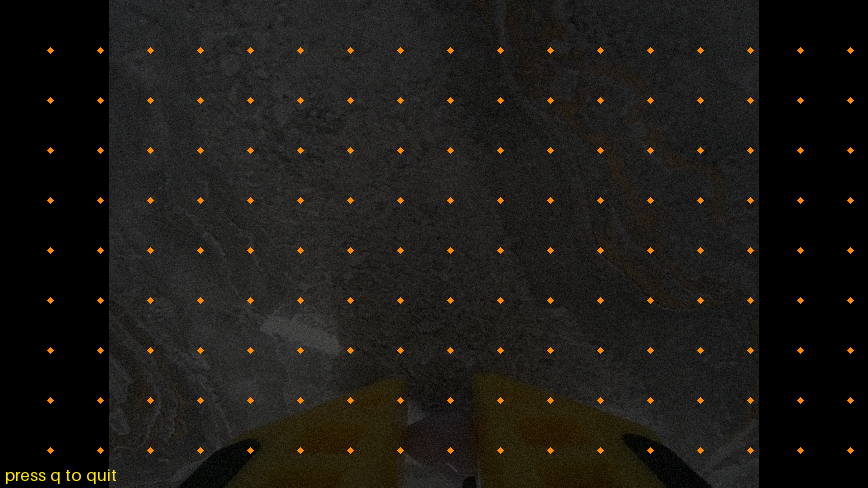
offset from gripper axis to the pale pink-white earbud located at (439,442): 0.0 inches to the left / 0.2 inches down
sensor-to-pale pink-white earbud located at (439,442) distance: 3.5 inches
